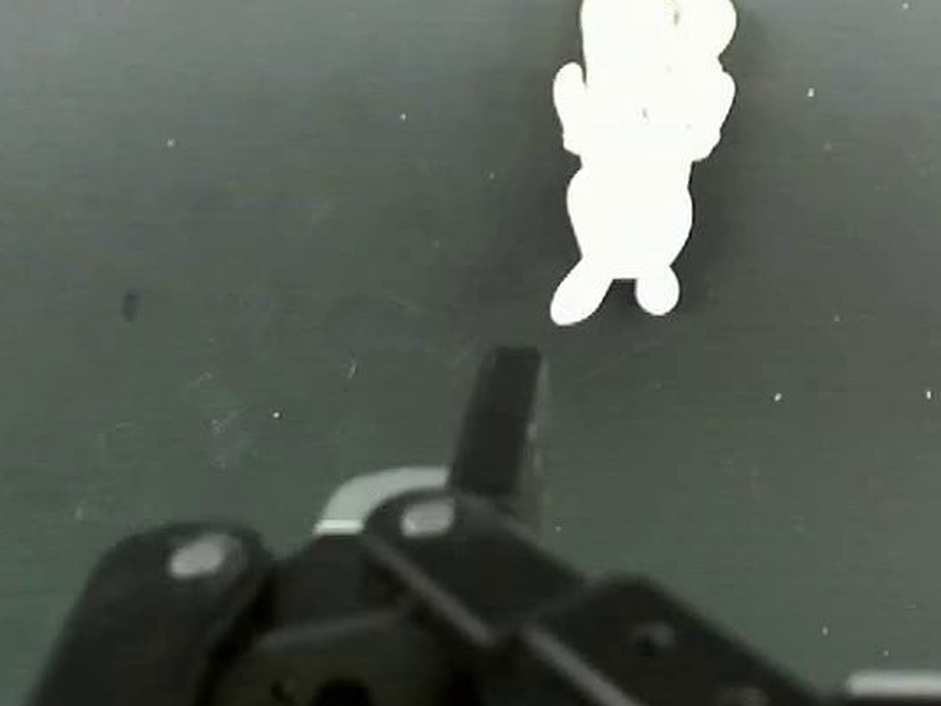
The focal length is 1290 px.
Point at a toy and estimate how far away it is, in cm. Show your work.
Pixel: (638, 144)
Opposite edges: (562, 145), (714, 146)
Size in the image = √((714 − 562)² + (146 − 145)²) = 152 px
Actual size ≈ 4.2 cm
Depth = focal length × actual size ÷ size in the image = 1290 × 4.2 ÷ 152 = 35.6 cm
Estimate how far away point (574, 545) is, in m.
0.419
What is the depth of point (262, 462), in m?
0.408
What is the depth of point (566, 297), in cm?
35.7
